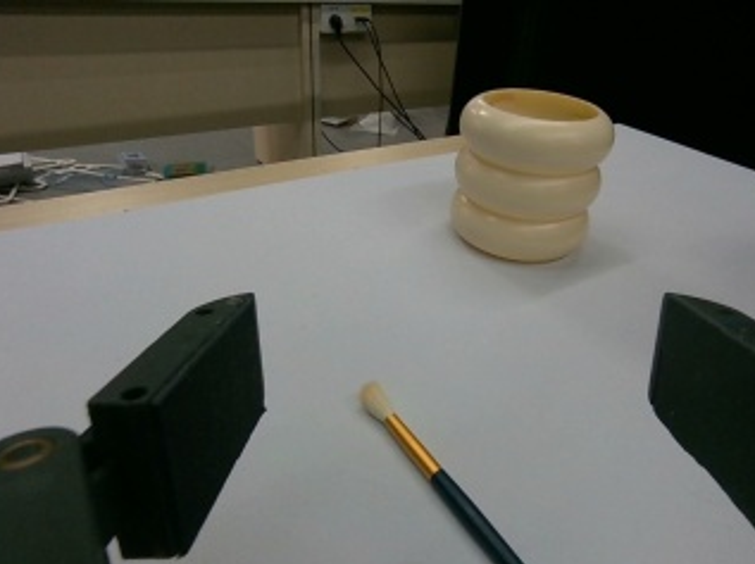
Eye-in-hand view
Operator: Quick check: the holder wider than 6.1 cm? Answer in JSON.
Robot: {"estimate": true}
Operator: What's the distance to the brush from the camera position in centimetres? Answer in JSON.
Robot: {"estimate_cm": 21.0}
